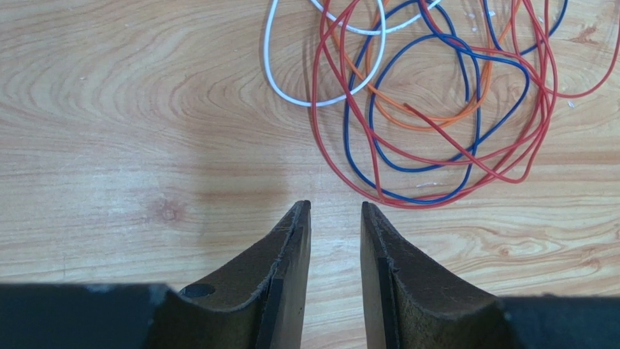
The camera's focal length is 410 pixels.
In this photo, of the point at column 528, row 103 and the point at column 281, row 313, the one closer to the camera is the point at column 281, row 313.
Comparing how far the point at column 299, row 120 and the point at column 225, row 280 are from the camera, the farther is the point at column 299, row 120.
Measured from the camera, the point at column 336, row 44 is 20 cm away.
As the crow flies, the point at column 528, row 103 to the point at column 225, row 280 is 22 cm.
